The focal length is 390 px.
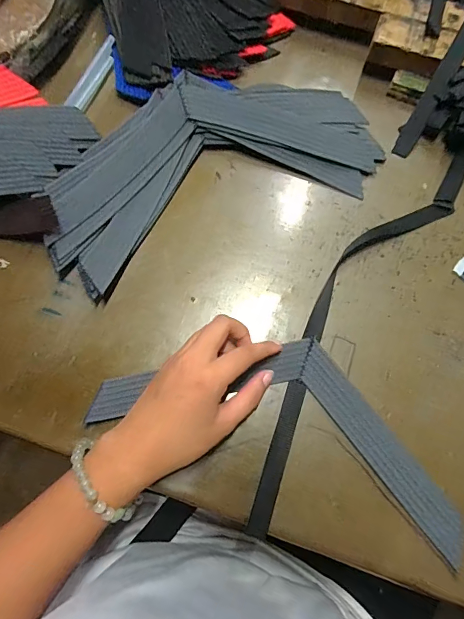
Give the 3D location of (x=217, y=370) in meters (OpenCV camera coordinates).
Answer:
(-0.011, 0.043, 0.276)

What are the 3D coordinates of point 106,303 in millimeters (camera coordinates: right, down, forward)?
(-111, -5, 347)

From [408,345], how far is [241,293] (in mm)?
155

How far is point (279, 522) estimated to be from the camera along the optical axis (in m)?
0.301

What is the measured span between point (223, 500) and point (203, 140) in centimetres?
32.4

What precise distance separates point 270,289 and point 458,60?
0.286m

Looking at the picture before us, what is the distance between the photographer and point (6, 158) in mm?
346

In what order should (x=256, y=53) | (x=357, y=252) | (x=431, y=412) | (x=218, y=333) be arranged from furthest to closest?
(x=256, y=53) → (x=357, y=252) → (x=431, y=412) → (x=218, y=333)

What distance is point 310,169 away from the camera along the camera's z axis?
1.278 feet

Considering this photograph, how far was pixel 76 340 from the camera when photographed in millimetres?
339

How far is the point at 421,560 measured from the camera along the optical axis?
0.295 m

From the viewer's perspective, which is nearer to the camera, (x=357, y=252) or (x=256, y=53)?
(x=357, y=252)

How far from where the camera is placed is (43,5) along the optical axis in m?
0.359

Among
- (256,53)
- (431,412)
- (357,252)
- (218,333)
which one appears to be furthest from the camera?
(256,53)

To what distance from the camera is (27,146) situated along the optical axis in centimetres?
35.3

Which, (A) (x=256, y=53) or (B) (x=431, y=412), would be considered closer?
(B) (x=431, y=412)

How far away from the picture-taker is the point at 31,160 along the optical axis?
0.354 meters

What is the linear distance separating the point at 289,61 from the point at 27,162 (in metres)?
0.292

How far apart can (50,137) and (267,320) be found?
0.863ft

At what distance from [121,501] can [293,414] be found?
0.484ft

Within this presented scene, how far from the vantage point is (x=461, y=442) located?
32.5cm

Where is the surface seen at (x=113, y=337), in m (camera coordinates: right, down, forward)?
(-0.103, 0.025, 0.339)

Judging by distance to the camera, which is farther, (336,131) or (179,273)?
(336,131)
